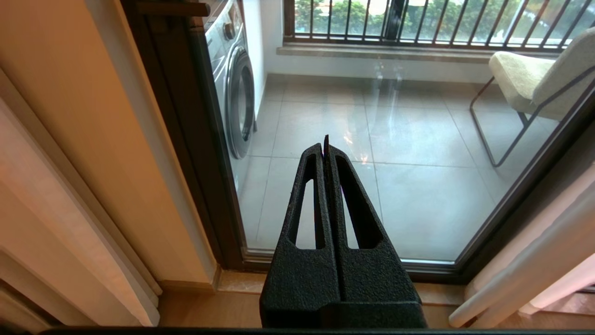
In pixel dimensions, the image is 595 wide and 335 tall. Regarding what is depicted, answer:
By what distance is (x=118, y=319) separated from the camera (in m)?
1.008

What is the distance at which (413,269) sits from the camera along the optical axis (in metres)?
1.250

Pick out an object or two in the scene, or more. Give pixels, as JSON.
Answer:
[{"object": "cushioned chair", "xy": [535, 79]}]

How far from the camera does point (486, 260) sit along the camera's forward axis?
3.615 feet
